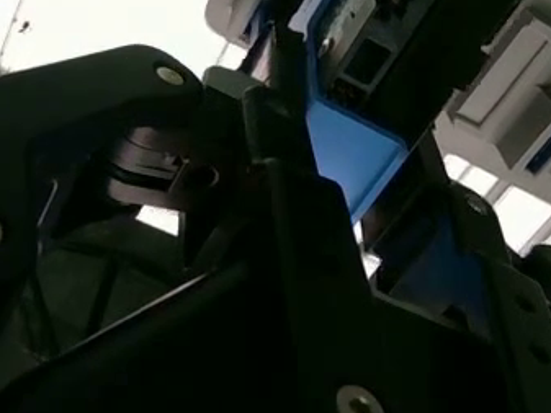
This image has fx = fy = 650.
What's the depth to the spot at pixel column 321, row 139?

Approx. 0.119 m

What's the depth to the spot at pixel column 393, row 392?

Approx. 0.069 m

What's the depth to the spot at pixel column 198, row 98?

Approx. 0.107 m

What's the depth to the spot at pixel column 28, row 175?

Approx. 0.077 m

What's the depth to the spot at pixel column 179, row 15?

Approx. 0.278 m

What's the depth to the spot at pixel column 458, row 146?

Approx. 0.305 m

